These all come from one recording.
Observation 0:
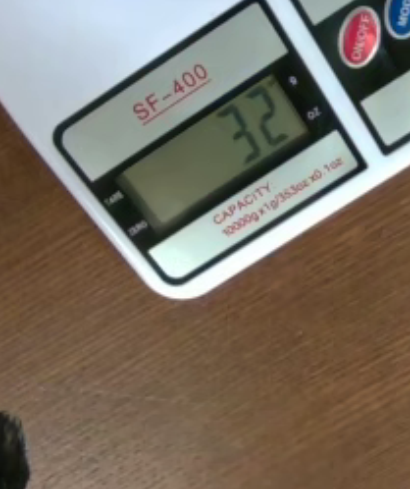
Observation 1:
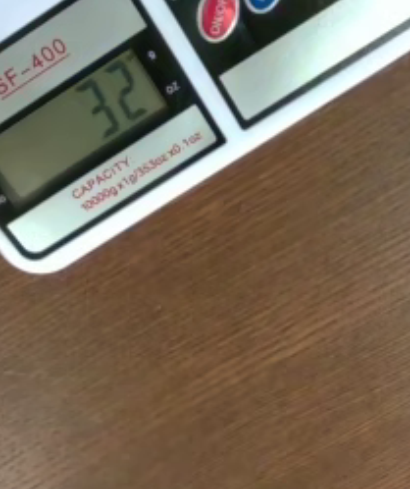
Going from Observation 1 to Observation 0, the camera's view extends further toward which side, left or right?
left
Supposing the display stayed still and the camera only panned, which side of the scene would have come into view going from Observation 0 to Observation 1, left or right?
right
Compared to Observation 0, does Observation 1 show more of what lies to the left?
no
